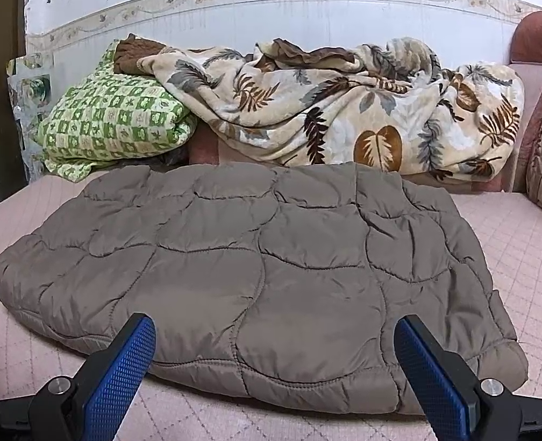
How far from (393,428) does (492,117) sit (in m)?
0.74

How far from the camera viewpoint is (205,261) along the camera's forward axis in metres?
0.26

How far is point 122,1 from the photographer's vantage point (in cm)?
94.6

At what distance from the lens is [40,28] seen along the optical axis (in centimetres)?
100.7

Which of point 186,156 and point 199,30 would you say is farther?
point 199,30

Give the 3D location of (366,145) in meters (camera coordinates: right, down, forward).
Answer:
(0.209, -0.166, 0.693)

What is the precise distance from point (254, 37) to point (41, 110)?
0.84 meters

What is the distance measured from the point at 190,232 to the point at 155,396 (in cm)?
14.9

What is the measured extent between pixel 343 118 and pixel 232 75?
0.30 meters

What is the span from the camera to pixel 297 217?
12.20 inches

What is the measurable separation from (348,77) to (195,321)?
0.72m

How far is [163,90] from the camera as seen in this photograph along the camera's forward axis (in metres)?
0.73

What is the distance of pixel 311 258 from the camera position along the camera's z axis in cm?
26.6

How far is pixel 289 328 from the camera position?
0.691ft

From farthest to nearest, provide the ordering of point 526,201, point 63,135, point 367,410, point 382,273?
point 63,135
point 526,201
point 382,273
point 367,410

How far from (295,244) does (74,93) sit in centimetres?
93.2

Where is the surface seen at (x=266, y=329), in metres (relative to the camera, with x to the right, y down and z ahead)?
(-0.003, 0.072, 0.210)

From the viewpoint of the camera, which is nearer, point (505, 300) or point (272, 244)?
point (272, 244)

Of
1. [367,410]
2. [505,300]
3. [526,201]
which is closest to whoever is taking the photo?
[367,410]

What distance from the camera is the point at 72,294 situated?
0.795 feet

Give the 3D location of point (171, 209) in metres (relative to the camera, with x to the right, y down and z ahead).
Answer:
(-0.106, -0.012, 0.340)

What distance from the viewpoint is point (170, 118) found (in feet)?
2.30

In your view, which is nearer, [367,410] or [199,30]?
[367,410]
